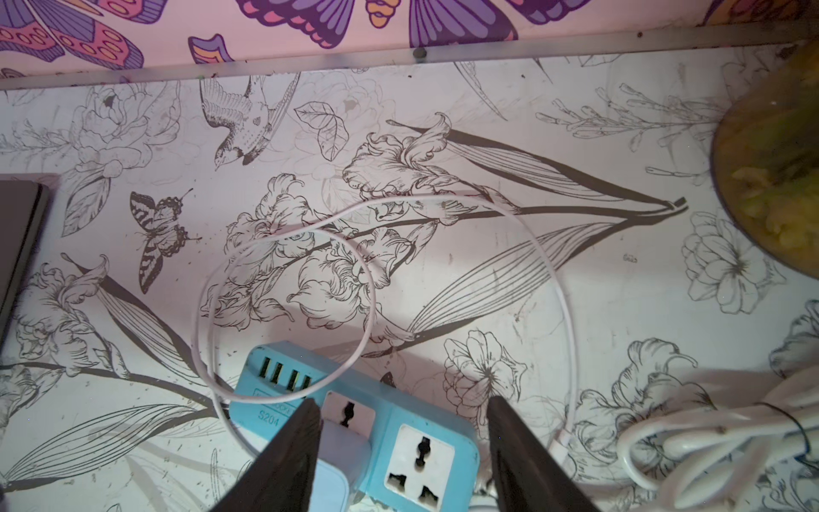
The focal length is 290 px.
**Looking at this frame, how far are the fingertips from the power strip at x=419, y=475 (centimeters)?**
9.9 cm.

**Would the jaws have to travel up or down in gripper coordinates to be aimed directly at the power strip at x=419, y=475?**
Down.

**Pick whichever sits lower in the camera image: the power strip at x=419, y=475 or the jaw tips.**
The power strip at x=419, y=475.

